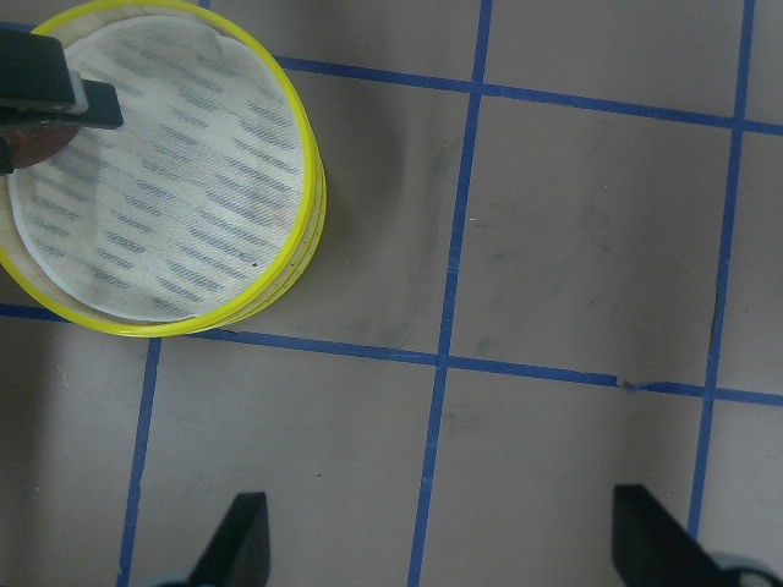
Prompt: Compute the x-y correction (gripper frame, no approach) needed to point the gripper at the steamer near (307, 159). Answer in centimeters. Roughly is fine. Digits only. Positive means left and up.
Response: 7, 12

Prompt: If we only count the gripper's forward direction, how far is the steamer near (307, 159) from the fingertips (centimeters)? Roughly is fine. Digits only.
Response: 21

